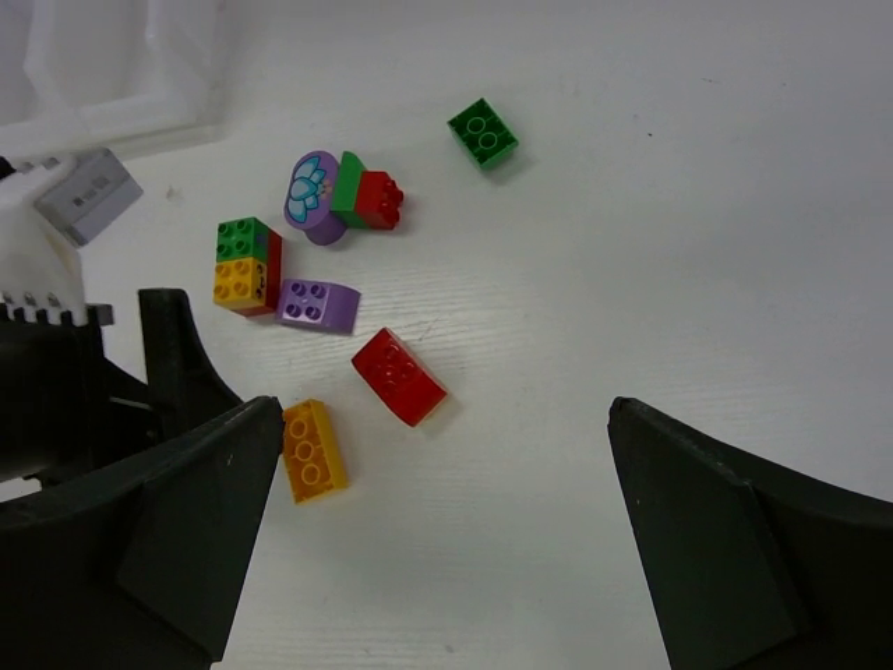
(1) Which direction, left or right in the image, do you nudge the green brick seen at (489, 140) to move it nearer the orange-yellow brick seen at (314, 466)?
Solution: left
(2) If a printer prints this photo starting from its bottom edge, which of the orange-yellow brick seen at (314, 466) or the small purple brick seen at (321, 306) gets printed first?
Solution: the orange-yellow brick
(3) If objects are stored in an array ordered by image column, with index 0 at the left, which gets the last index: the small purple brick seen at (321, 306) or the green brick seen at (489, 140)?
Solution: the green brick
